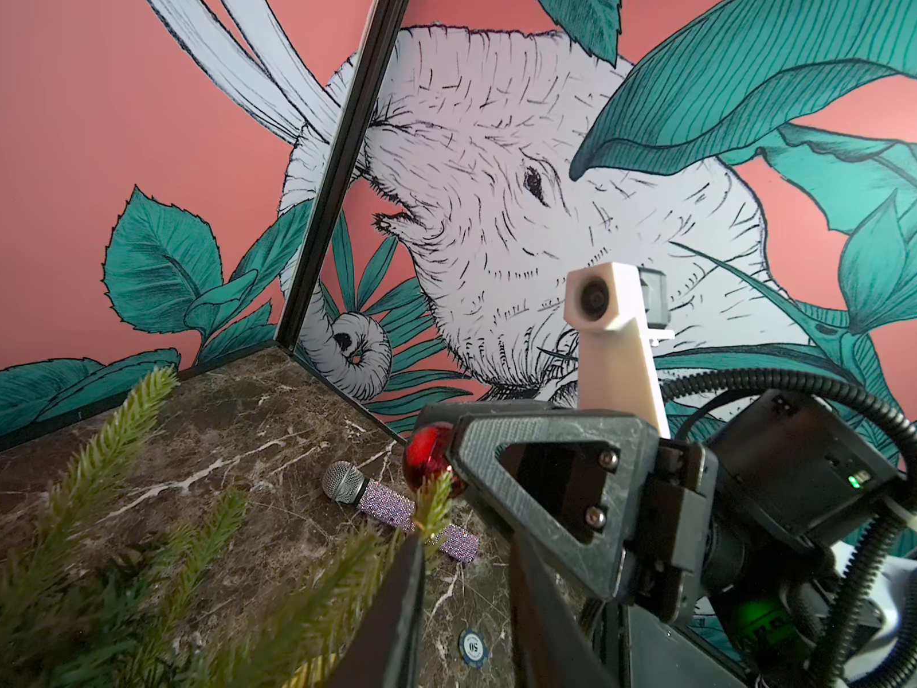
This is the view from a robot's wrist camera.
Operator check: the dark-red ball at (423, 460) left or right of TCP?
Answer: My answer: left.
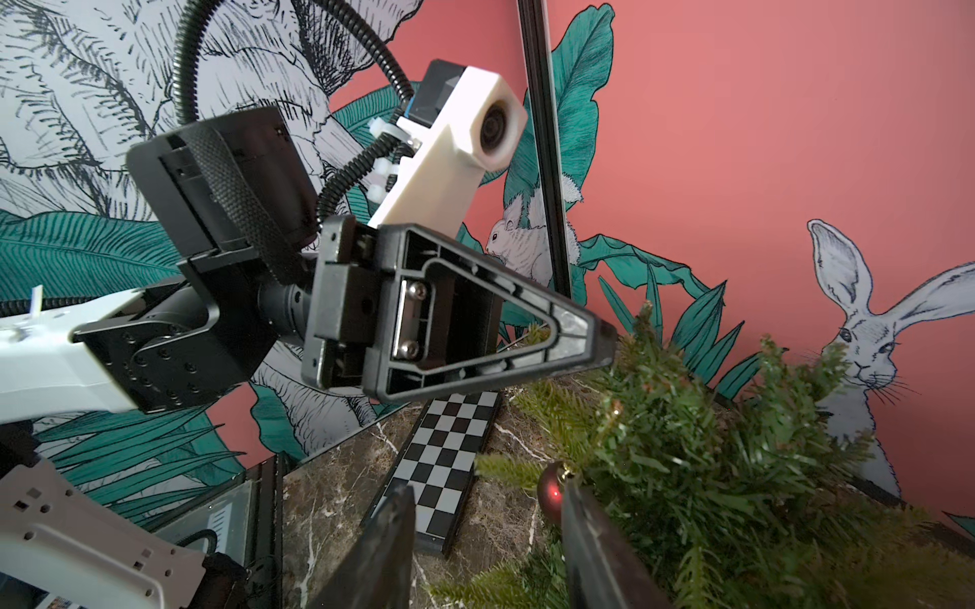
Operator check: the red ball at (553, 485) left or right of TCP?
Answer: My answer: right.
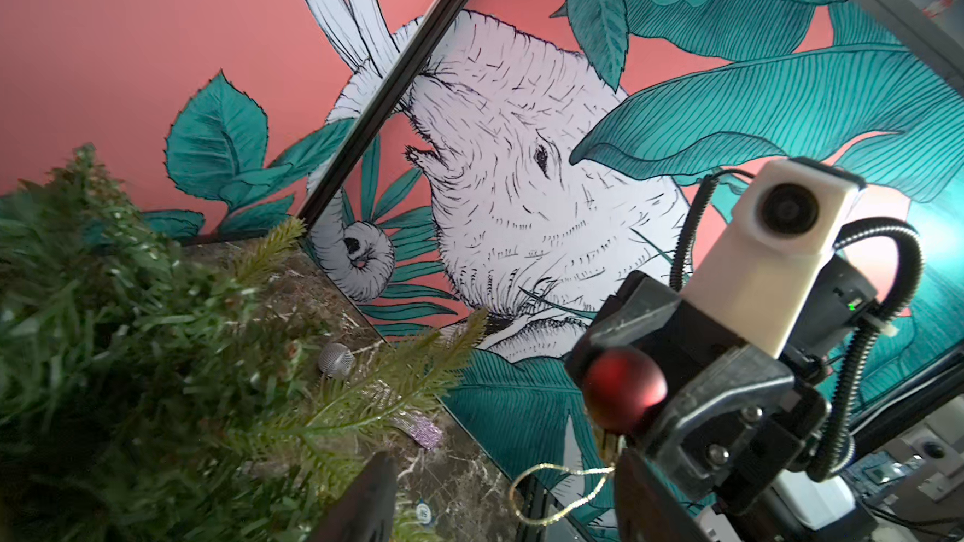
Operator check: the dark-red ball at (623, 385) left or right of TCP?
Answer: My answer: right.
